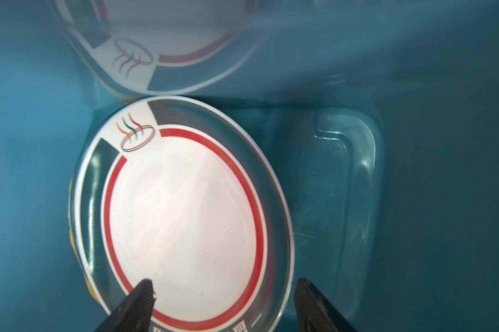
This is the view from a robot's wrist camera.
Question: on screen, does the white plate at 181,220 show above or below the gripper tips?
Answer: above

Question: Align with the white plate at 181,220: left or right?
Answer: left

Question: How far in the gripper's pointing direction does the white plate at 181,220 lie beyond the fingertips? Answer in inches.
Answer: 2.4

